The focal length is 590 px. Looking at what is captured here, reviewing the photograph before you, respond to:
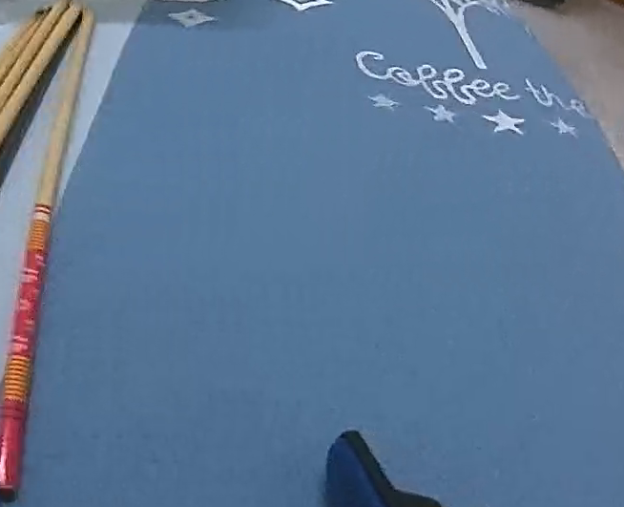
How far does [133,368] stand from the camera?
0.14 m

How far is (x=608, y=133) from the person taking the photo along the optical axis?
134.1 centimetres

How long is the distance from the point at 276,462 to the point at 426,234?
0.09m

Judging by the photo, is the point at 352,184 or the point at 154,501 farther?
the point at 352,184

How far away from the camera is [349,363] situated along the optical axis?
149mm

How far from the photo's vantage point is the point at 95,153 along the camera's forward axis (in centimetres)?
19.0

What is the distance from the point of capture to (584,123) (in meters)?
0.26

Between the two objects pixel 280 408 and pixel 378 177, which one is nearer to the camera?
pixel 280 408

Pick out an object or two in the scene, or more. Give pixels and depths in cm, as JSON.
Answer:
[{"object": "darker blue mat", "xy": [349, 264], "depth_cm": 17.2}]

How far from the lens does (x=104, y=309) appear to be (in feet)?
0.48

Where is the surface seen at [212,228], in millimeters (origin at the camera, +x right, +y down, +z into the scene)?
(-30, -7, 173)

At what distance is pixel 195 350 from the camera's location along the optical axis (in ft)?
0.47

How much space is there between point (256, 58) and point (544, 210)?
13.5 cm

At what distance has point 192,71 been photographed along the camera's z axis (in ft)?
0.77

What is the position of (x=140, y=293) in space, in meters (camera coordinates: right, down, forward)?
(-0.046, 0.011, 0.153)

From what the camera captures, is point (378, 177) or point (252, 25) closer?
point (378, 177)

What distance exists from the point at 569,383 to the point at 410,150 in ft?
0.34

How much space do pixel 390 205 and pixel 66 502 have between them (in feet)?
0.44
